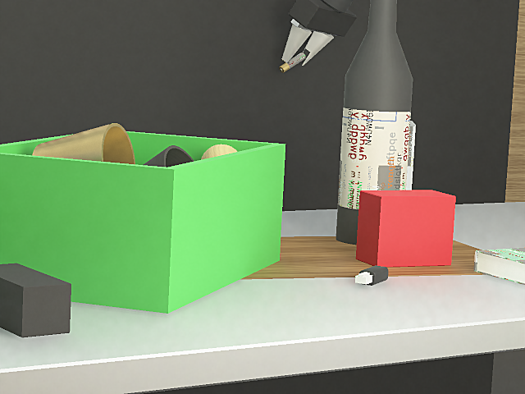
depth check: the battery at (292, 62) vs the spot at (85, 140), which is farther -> the battery at (292, 62)
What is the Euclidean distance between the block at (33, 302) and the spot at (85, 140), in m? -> 0.2 m
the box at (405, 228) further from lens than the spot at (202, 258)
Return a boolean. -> true
